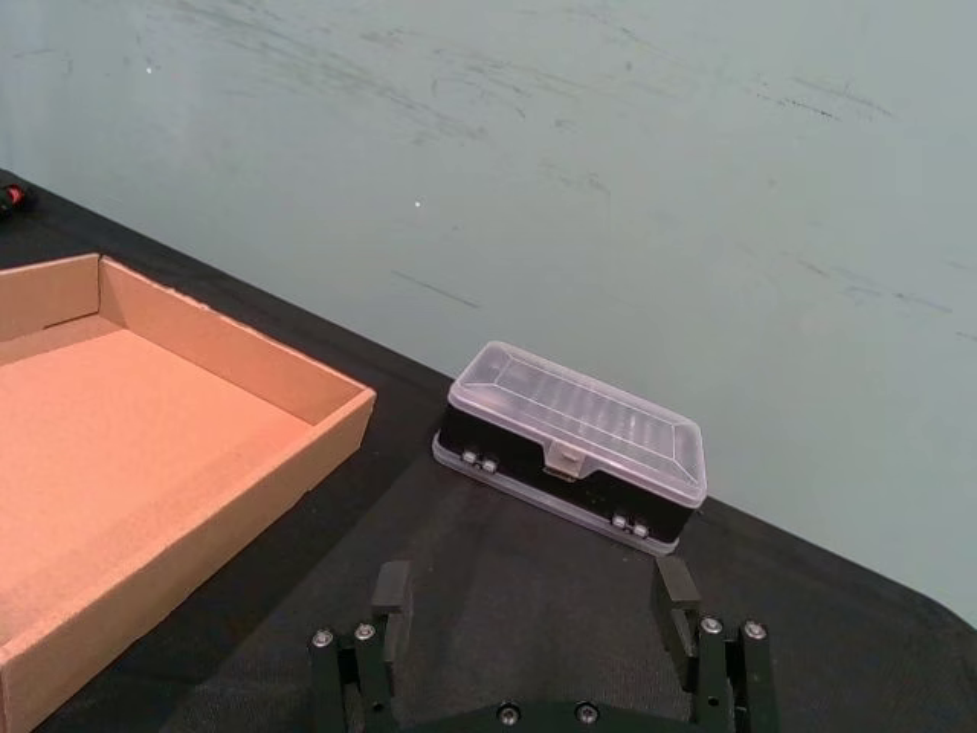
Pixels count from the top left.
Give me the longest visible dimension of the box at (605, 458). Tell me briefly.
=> Roughly 15.4 centimeters at its longest.
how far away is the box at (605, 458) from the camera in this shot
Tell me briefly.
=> Close to 33.7 centimeters.
